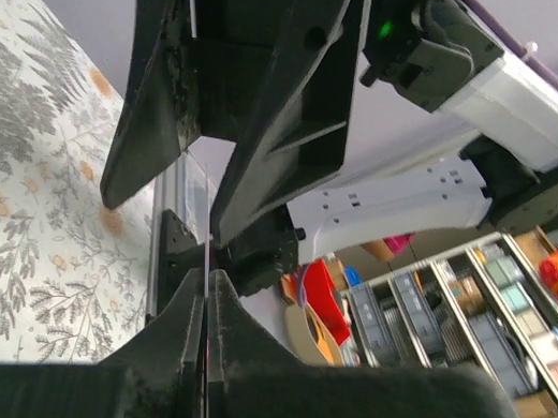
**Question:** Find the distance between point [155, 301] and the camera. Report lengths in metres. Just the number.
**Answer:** 0.461

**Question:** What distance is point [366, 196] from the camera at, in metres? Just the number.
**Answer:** 0.480

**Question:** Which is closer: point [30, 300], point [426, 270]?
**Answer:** point [30, 300]

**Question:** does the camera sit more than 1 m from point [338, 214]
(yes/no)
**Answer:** no

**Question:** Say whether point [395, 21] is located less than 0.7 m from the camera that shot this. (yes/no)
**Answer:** yes

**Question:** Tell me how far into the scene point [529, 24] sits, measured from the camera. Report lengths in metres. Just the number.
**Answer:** 0.702

